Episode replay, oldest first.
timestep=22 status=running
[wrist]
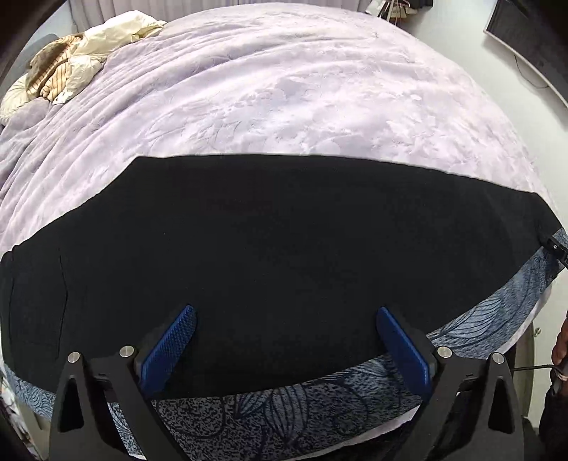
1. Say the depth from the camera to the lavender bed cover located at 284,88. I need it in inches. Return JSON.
{"estimate_in": 8.6}
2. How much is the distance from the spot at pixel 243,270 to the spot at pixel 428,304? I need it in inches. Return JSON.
{"estimate_in": 4.5}
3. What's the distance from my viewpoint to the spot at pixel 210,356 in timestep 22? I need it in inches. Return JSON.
{"estimate_in": 4.0}
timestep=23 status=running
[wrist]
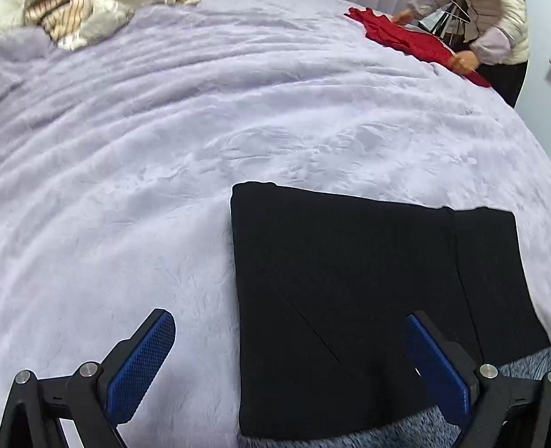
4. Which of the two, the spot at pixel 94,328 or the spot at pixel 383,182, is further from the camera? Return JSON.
{"estimate": "spot at pixel 383,182"}
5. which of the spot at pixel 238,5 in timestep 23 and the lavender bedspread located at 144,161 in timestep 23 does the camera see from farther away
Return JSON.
{"estimate": "spot at pixel 238,5 in timestep 23"}
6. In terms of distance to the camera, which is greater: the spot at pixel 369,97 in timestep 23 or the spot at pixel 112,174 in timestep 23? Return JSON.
{"estimate": "spot at pixel 369,97 in timestep 23"}
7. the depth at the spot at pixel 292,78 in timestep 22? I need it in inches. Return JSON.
{"estimate_in": 8.9}
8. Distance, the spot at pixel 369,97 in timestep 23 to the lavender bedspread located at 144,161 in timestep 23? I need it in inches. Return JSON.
{"estimate_in": 13.7}
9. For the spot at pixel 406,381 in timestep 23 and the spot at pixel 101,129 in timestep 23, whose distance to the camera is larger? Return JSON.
{"estimate": "spot at pixel 101,129 in timestep 23"}
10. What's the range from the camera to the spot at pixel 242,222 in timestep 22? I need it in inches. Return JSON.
{"estimate_in": 5.2}
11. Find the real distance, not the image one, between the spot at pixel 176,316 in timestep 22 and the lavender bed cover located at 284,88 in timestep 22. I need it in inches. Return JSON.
{"estimate_in": 10.3}
